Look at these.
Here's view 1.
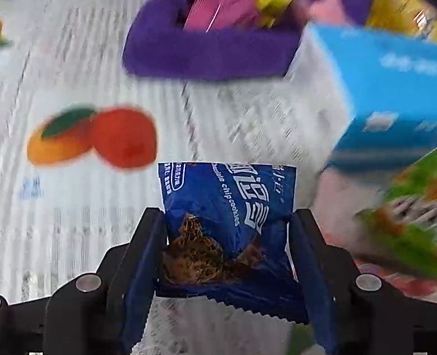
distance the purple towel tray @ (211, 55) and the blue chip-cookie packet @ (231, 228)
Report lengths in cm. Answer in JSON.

{"estimate_cm": 15}

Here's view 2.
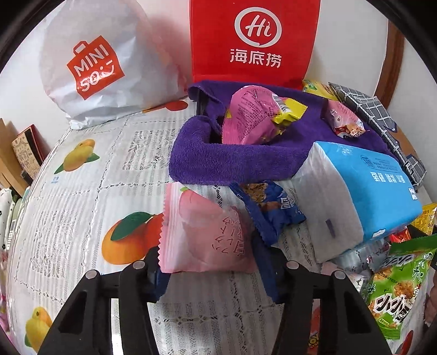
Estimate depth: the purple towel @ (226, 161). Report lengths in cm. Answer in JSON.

{"estimate_cm": 14}

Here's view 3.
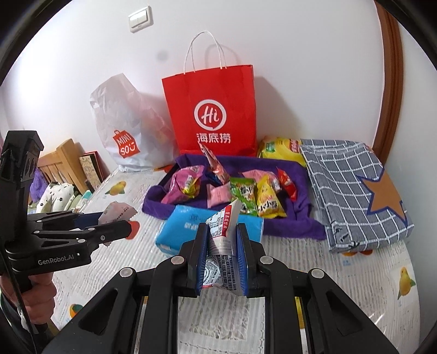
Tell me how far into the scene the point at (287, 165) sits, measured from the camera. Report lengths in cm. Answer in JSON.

{"estimate_cm": 41}

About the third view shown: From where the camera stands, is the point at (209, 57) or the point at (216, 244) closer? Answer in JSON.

{"estimate": "point at (216, 244)"}

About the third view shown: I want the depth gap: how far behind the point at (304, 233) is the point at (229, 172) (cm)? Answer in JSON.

{"estimate_cm": 18}

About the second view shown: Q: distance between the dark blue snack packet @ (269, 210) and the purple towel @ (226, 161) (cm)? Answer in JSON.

{"estimate_cm": 5}

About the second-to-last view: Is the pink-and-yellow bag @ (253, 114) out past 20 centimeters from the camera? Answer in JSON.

{"estimate": false}

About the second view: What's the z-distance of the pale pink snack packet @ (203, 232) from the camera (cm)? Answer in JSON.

{"estimate_cm": 9}

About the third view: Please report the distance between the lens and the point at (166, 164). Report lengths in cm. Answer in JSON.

{"estimate_cm": 52}

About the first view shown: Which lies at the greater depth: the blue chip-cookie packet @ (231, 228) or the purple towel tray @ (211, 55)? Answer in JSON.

{"estimate": "purple towel tray"}

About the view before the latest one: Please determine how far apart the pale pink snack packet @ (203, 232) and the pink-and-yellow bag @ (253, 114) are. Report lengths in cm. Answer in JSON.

{"estimate_cm": 12}

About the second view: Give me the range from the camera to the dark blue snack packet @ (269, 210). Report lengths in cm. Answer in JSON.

{"estimate_cm": 13}

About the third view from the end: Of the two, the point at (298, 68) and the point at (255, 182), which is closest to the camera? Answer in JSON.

{"estimate": "point at (255, 182)"}

